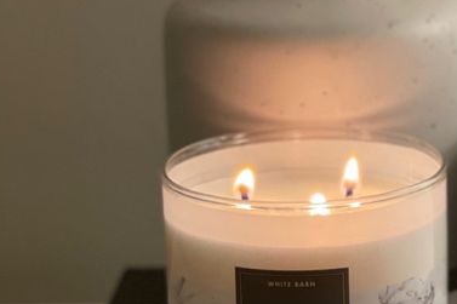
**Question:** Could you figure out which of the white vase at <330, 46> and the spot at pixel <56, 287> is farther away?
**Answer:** spot at pixel <56, 287>

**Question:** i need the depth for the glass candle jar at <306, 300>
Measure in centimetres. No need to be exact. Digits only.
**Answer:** 76

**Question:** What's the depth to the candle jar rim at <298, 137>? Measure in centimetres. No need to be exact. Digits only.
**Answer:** 86

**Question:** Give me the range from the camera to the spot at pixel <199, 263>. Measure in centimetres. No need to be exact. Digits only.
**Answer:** 77

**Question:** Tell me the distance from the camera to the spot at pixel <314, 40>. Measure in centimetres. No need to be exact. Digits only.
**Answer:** 86

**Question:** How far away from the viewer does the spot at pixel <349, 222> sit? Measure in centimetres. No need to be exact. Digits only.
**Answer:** 77

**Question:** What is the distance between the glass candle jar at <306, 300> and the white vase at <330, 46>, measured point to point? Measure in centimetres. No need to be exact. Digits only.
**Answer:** 14

